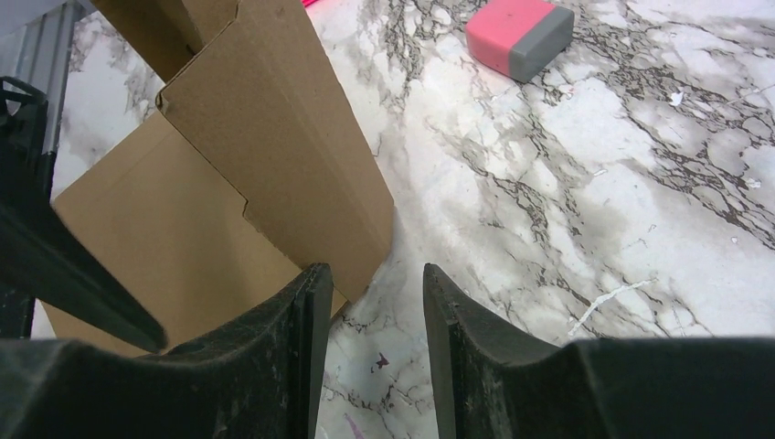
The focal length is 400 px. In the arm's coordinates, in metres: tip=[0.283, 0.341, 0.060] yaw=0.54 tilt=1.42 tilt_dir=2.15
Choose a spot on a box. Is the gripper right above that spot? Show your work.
Box: pixel (275, 176)
Going straight down, the gripper lands at: (404, 310)
Offset right in the picture: about -0.016 m
Offset up in the picture: about 0.011 m
Picture right, in the arm's axes = (cos(yaw), sin(yaw)) = (cos(0.54), sin(0.54)) = (0.858, 0.514)
Picture up, in the arm's axes = (-sin(yaw), cos(yaw)) = (-0.514, 0.858)
Move = offset right * picture right + offset up * picture up = -0.016 * (0.858, 0.514) + 0.011 * (-0.514, 0.858) = (-0.019, 0.001) m
Target = tip + move = (0.283, 0.341) + (-0.019, 0.001) = (0.264, 0.342) m
Distance to move = sqrt((-0.019)^2 + 0.001^2) = 0.019 m
Lined up (within 0.02 m)? 0.019 < 0.02, so yes
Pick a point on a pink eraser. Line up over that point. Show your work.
Pink eraser: pixel (517, 29)
Going straight down, the gripper lands at: (404, 310)
Offset right in the picture: about 0.075 m
Offset up in the picture: about 0.145 m
Picture right, in the arm's axes = (cos(yaw), sin(yaw)) = (cos(0.54), sin(0.54)) = (0.858, 0.514)
Picture up, in the arm's axes = (-sin(yaw), cos(yaw)) = (-0.514, 0.858)
Move = offset right * picture right + offset up * picture up = 0.075 * (0.858, 0.514) + 0.145 * (-0.514, 0.858) = (-0.010, 0.163) m
Target = tip + move = (0.283, 0.341) + (-0.010, 0.163) = (0.273, 0.504) m
Distance to move = sqrt((-0.010)^2 + 0.163^2) = 0.163 m
Lined up already (within 0.02 m)? 0.163 >= 0.02, so no
